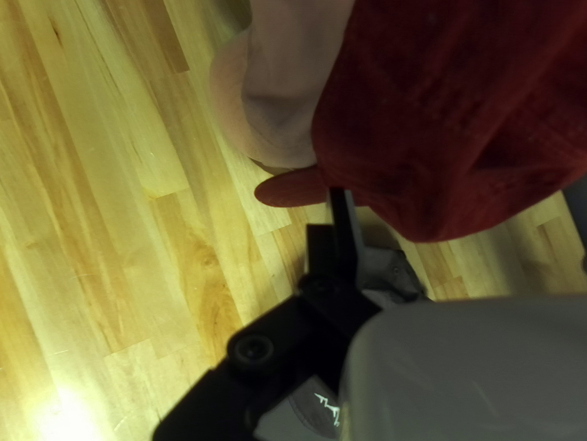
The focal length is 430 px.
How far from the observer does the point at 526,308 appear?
7.6 cm

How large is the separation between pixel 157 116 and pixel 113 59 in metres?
0.074

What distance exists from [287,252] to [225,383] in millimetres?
386

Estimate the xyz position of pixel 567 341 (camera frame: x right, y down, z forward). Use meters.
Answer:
(0.044, 0.019, 0.070)

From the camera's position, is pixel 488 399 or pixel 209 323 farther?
pixel 209 323

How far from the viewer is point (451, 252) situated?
21.50 inches

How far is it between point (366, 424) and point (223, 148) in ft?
1.418

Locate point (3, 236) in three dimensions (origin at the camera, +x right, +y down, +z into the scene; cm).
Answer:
(-26.4, 1.5, 38.5)

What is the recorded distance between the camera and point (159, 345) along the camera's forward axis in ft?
1.338

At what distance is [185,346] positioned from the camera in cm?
41.8

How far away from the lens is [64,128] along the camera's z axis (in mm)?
420

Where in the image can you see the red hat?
(474, 110)

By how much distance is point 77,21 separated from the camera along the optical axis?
0.444 meters

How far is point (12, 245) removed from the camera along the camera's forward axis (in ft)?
1.268

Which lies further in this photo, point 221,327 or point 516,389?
point 221,327

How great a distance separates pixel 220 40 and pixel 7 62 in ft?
0.713

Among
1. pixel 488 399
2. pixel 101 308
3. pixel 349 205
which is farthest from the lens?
pixel 101 308

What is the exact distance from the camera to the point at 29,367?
369 millimetres
